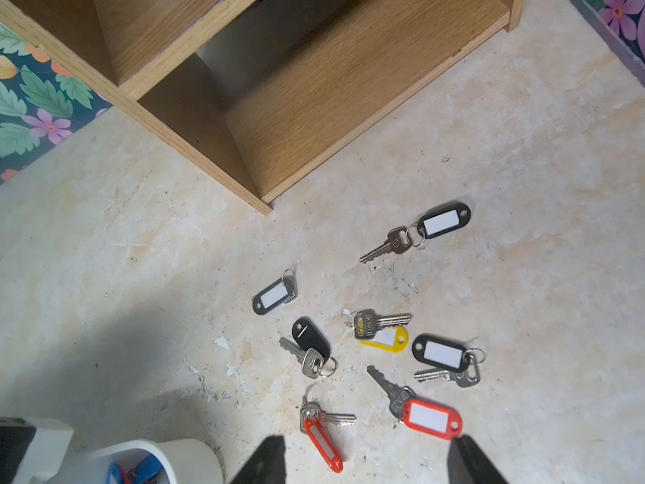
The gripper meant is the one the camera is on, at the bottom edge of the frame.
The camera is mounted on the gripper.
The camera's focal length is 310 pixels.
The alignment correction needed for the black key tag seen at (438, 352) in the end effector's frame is 70 millimeters right and 85 millimeters down.
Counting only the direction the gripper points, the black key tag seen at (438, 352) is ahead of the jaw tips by 149 millimeters.
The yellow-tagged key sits 189 millimeters from the gripper's fingertips.
